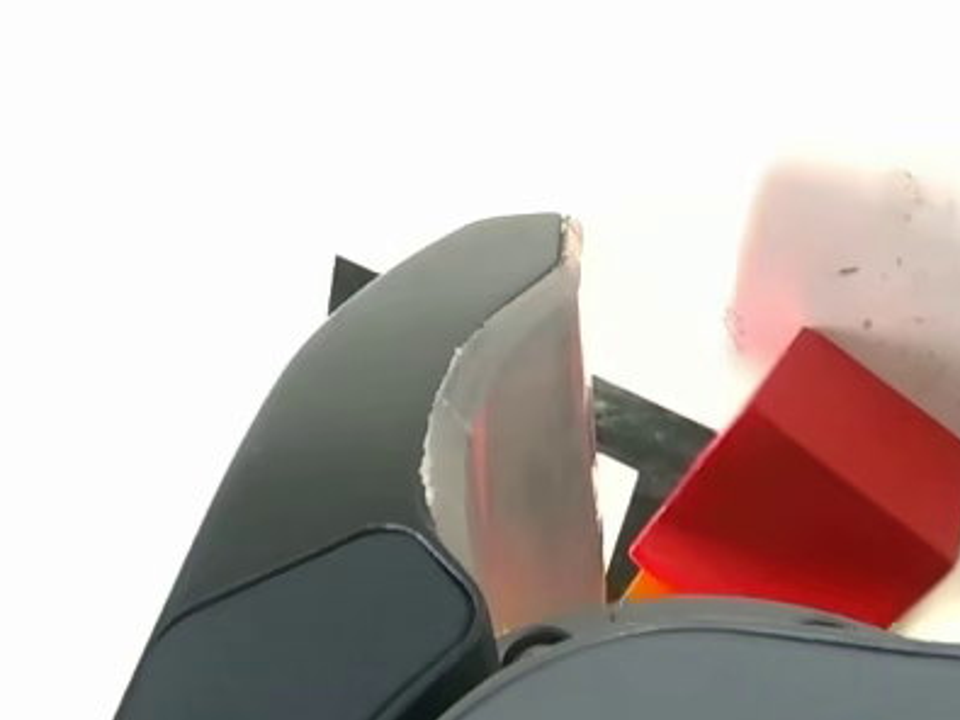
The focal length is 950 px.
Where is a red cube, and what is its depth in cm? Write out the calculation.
Location: (812, 485)
Opposite edges: (711, 442), (918, 599)
Size in pixels = sqrt((918 - 711)**2 + (599 - 442)**2) = 260 px
Real size ~ 4.0 cm
Distance = focal length * real size / size in pixels = 950 * 4.0 / 260 = 14.6 cm
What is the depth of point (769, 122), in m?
0.18
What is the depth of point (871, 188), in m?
0.17
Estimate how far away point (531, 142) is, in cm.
19.9
